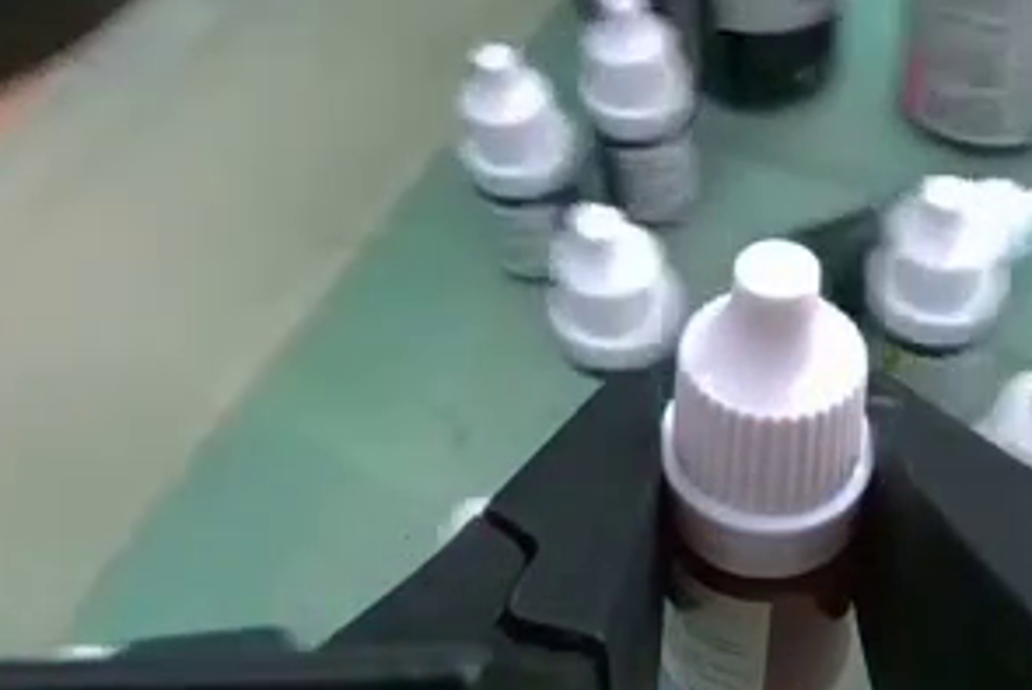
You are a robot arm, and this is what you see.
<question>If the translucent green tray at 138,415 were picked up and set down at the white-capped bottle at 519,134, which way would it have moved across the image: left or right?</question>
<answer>right</answer>
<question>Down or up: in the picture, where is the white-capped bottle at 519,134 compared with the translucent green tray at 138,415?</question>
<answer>up</answer>
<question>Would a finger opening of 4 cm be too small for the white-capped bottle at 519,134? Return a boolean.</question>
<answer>false</answer>
